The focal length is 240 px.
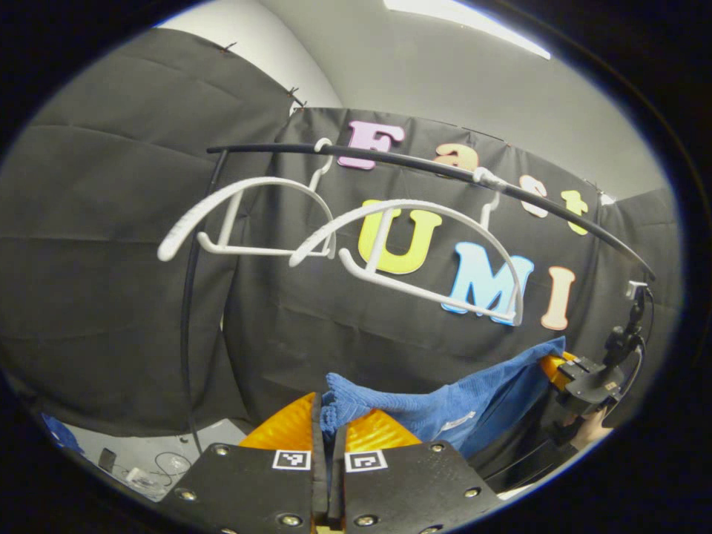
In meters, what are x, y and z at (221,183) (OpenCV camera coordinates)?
(-0.532, -0.392, 0.790)

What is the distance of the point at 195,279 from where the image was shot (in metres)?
0.75

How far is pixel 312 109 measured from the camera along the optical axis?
1.03 m

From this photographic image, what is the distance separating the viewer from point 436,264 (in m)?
0.91

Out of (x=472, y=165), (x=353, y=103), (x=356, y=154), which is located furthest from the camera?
(x=353, y=103)

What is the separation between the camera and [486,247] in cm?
86.9

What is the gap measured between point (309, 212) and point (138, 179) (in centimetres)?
71.3

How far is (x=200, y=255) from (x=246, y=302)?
0.953 feet

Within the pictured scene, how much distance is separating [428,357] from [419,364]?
43 mm

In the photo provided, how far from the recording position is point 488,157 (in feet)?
2.95

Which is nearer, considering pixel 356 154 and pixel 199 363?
pixel 356 154

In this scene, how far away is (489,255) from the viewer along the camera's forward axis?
0.86 m

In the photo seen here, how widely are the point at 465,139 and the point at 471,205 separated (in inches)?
16.35

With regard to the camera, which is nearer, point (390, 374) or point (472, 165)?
point (390, 374)

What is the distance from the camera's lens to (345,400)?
10.8 centimetres

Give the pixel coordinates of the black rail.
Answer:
(442, 170)

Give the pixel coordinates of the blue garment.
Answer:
[442, 405]

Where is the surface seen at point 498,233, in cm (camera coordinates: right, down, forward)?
(60.9, -16.1, 86.6)

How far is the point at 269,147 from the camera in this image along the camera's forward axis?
0.32m
